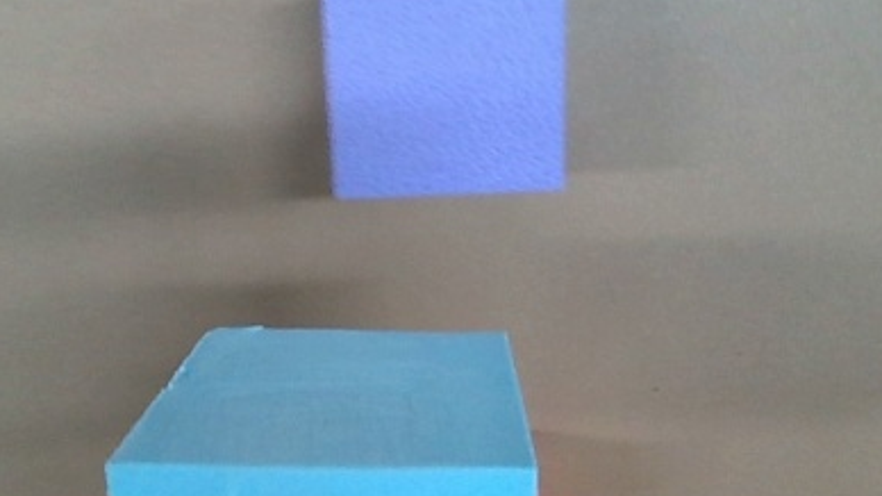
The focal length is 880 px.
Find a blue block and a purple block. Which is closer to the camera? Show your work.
Blue block: pixel (321, 492), depth ≈ 12.3 cm
Purple block: pixel (444, 48), depth ≈ 21.3 cm
Compare the depths: 12.3 < 21.3
Answer: blue block
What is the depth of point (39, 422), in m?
0.320
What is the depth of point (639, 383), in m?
0.304
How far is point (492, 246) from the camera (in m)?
0.293
